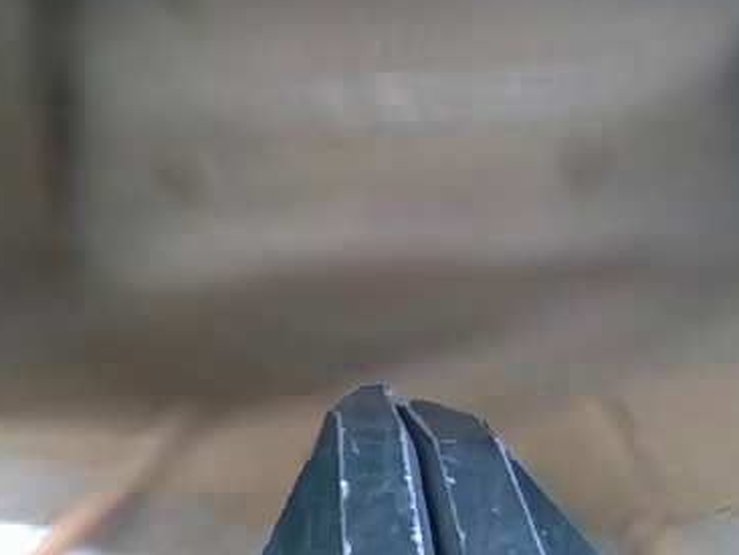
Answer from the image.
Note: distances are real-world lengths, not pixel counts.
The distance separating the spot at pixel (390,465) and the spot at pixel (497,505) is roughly 10 mm.
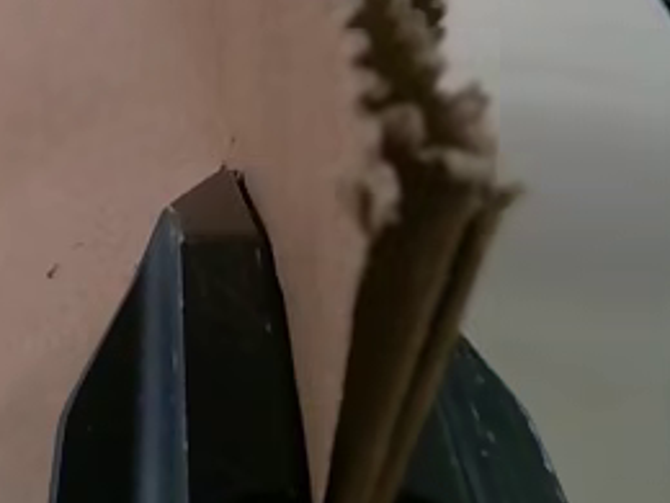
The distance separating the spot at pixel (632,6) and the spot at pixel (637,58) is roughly 37 mm.
